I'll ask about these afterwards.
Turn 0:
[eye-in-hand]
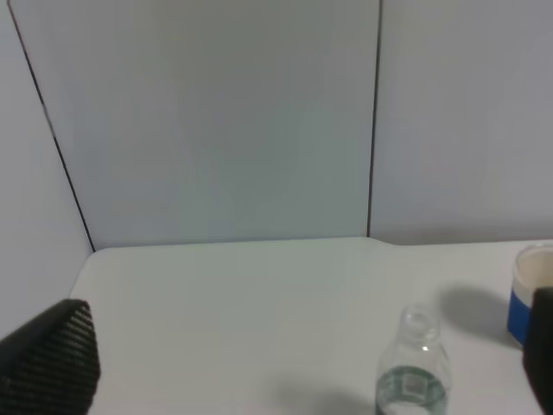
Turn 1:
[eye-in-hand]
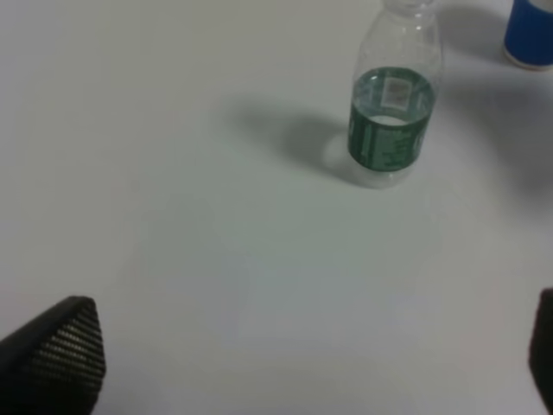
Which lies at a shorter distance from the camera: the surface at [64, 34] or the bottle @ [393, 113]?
bottle @ [393, 113]
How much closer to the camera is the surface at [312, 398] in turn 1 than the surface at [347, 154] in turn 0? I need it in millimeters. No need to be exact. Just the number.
361
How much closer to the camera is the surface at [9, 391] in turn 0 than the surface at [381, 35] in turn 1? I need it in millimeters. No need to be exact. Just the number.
243
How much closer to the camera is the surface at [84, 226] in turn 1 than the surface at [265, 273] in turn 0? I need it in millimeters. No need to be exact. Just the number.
277
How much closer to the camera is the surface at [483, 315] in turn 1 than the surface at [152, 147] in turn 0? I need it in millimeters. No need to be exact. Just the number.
566
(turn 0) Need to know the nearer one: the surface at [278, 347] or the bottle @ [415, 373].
bottle @ [415, 373]
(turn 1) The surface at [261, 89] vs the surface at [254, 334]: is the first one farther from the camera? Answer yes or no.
Yes.
